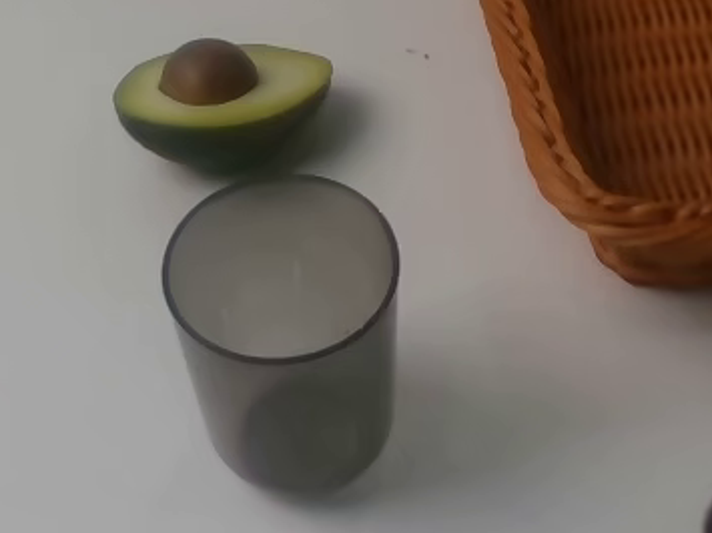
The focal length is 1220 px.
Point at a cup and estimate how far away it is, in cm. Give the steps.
Pixel: (281, 323)
Opposite edges: (179, 336), (396, 336)
Size in the image = 396 − 179 = 217 px
Actual size ≈ 5.4 cm
Depth = focal length × actual size / size in the image = 1220 × 5.4 / 217 = 30.4 cm
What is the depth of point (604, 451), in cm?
34.8
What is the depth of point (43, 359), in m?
0.389
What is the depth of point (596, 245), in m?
0.384
